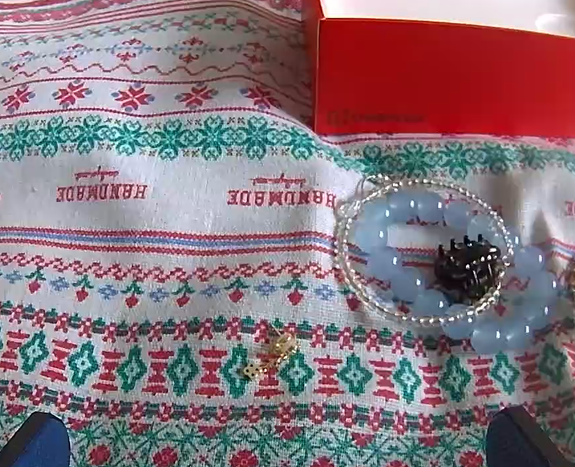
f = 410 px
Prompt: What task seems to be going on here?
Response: Possibly picking up small accessories

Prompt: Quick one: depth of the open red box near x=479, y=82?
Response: 6.8in

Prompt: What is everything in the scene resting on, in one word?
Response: Cloth

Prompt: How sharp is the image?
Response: Slightly soft and grainy

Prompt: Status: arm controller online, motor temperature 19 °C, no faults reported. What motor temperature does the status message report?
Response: The motor temperature is reported as 19 °C.

